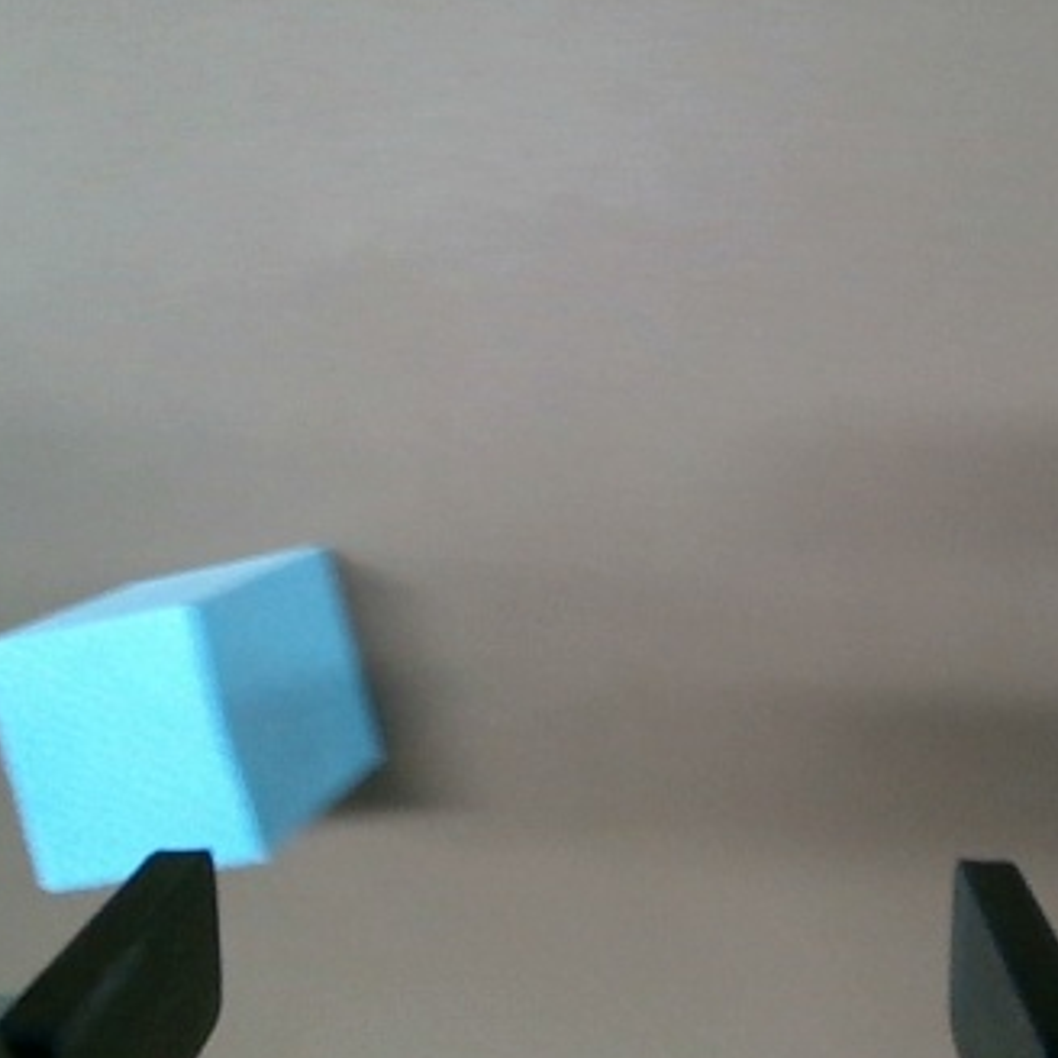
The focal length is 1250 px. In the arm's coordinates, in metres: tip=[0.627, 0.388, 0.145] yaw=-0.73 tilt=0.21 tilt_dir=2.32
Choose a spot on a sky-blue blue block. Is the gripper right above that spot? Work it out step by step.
Sky-blue blue block: pixel (179, 714)
Going straight down, the gripper lands at: (759, 611)
Error right in the image ≈ -0.123 m
Error up in the image ≈ -0.015 m
Image right, in the arm's axes = (cos(yaw), sin(yaw)) = (cos(-0.73), sin(-0.73)) = (0.745, -0.667)
Image up, in the arm's axes = (-sin(yaw), cos(yaw)) = (0.667, 0.745)
Move = error right × image right + error up × image up = -0.123 × (0.745, -0.667) + (-0.015) × (0.667, 0.745) = (-0.102, 0.071) m
Goal = tip + move = (0.627, 0.388) + (-0.102, 0.071) = (0.525, 0.459) m
Distance to move = √((-0.102)² + 0.071²) = 0.124 m
Lined up (within 0.02 m)? 0.124 ≥ 0.02, so no
